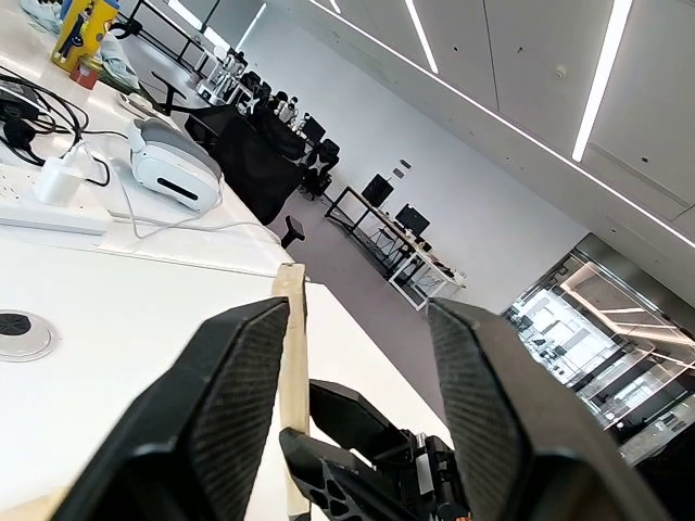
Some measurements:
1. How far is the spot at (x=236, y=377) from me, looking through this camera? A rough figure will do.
About 6 cm from the camera.
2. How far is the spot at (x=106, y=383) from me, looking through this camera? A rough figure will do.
About 30 cm from the camera.
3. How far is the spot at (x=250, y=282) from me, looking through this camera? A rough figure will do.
About 62 cm from the camera.
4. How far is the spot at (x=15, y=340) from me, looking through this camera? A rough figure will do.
About 27 cm from the camera.
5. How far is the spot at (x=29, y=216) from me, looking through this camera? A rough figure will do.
About 36 cm from the camera.
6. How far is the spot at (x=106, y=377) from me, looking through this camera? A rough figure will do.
About 30 cm from the camera.
